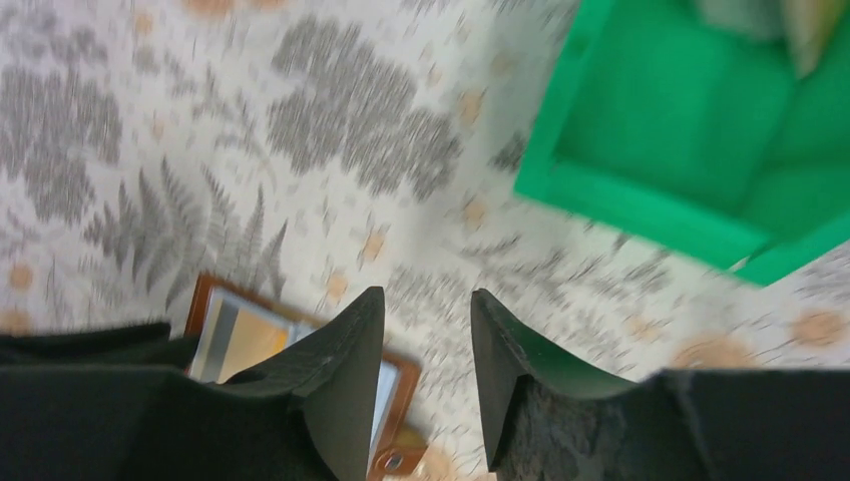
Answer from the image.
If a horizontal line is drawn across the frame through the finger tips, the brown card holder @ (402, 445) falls below it.
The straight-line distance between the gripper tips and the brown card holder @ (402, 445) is 142 mm.
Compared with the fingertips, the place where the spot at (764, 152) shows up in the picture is higher.
